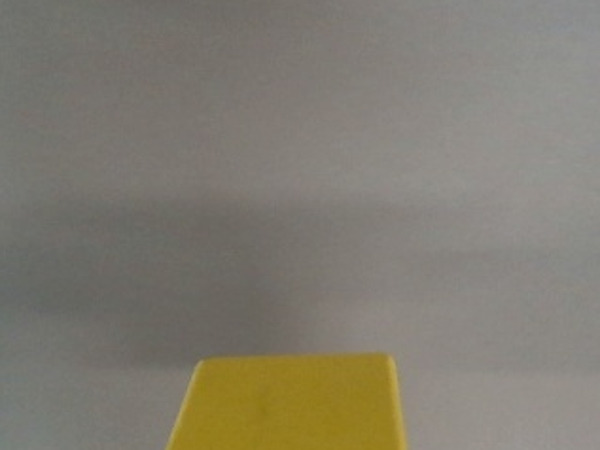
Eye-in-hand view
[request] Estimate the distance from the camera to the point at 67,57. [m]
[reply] roughly 0.233 meters
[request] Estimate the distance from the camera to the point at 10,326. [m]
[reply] roughly 0.280 meters
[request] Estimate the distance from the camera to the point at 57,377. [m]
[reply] roughly 0.290 meters
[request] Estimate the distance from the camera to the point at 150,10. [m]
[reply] roughly 0.225 meters
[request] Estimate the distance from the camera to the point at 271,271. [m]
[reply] roughly 0.262 meters
